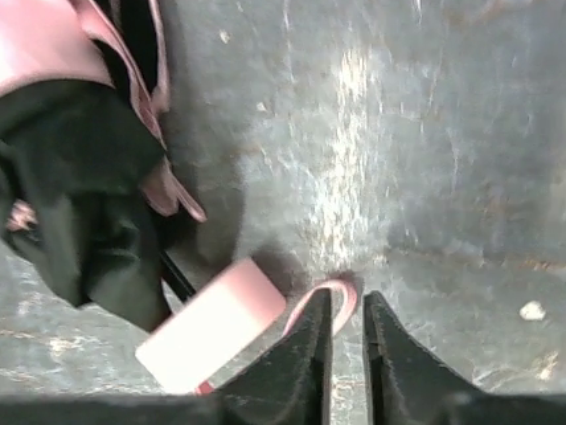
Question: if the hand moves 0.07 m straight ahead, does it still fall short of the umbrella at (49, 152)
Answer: Nope

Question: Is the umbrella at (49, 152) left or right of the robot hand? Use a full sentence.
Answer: In this image, the umbrella at (49, 152) sits on the gripper's left.

